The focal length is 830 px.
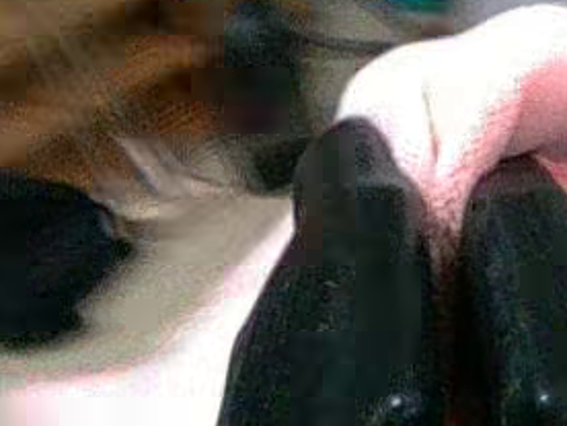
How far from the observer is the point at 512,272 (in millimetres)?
68

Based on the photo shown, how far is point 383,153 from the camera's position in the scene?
8.1 cm

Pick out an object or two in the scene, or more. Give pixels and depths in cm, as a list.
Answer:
- pink fabric (500, 91): 8.5 cm

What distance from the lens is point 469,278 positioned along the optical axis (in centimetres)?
7.2

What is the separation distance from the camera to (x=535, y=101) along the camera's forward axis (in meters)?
0.087

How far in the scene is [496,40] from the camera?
9.2cm

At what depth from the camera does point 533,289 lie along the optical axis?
0.066 metres
